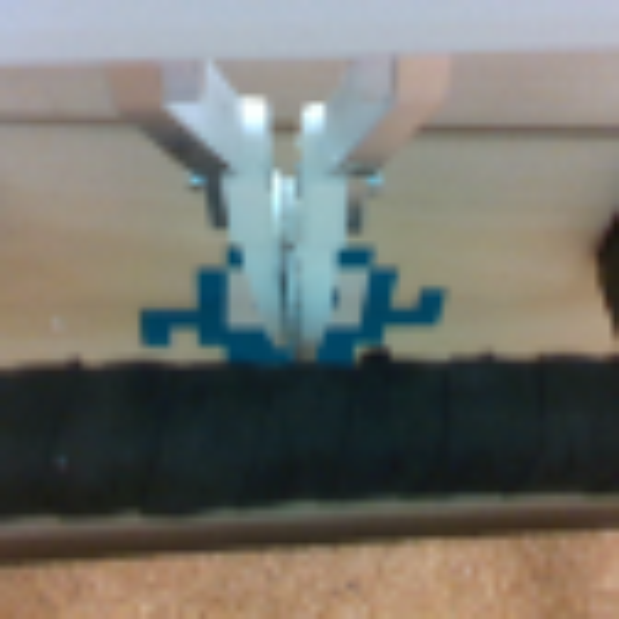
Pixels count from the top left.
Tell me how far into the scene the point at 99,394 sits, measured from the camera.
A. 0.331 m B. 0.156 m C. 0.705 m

B

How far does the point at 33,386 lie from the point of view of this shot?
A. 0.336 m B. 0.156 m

B

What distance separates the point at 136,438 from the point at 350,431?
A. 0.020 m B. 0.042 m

B

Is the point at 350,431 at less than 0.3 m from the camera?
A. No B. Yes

B

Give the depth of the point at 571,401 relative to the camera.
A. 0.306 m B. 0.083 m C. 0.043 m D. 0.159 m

D

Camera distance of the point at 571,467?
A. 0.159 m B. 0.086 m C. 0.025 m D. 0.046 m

A

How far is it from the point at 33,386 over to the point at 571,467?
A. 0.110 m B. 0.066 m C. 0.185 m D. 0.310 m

A

